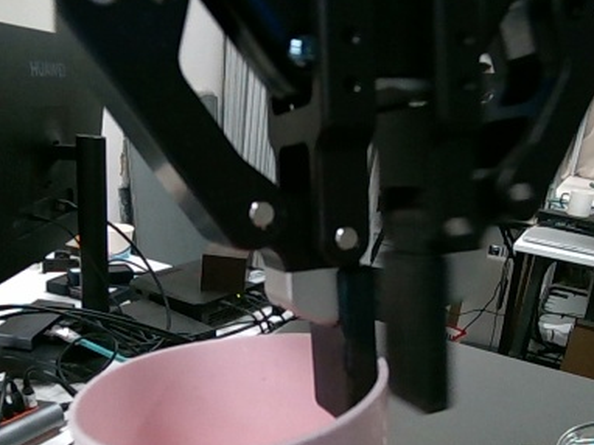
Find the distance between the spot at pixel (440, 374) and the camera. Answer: approx. 0.141 m
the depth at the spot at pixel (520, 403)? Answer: approx. 0.892 m
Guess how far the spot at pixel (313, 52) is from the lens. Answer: approx. 0.124 m
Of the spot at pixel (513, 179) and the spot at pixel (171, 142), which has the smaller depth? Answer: the spot at pixel (171, 142)
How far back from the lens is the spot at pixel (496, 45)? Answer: approx. 0.151 m
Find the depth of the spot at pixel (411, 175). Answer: approx. 0.140 m
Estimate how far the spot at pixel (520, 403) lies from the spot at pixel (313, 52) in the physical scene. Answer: approx. 0.893 m
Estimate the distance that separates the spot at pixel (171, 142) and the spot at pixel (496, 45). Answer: approx. 0.084 m
